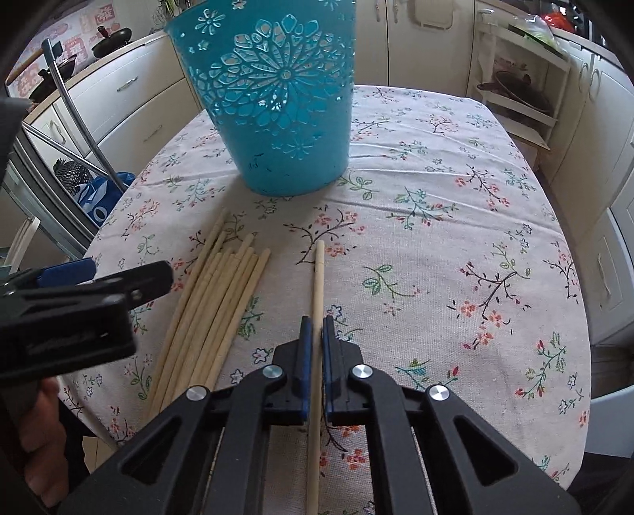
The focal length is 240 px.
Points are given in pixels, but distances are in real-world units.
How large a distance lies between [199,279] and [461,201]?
207mm

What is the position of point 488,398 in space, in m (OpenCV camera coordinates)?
(0.091, 0.071, 0.092)

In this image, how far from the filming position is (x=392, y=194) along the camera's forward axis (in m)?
0.178

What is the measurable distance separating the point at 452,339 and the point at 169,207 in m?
0.261

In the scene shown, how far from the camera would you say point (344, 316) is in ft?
0.436

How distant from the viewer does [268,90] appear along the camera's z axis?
0.361 ft

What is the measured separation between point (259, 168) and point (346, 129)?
72 millimetres

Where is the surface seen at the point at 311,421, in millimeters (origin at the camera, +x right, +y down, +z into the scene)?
(-4, 76, 102)

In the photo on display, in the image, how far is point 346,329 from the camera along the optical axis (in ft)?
0.422

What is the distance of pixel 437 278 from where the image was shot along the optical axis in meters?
0.136

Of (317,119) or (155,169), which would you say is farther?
(155,169)

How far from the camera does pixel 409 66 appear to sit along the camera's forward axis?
0.742 metres

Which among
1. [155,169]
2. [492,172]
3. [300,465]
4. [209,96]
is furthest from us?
[155,169]

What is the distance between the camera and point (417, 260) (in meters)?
0.145

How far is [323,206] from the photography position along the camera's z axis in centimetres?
18.1

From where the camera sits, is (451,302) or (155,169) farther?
(155,169)

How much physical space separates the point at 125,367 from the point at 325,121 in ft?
0.731

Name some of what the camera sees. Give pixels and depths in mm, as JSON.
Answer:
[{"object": "single chopstick", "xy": [317, 285], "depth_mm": 142}]
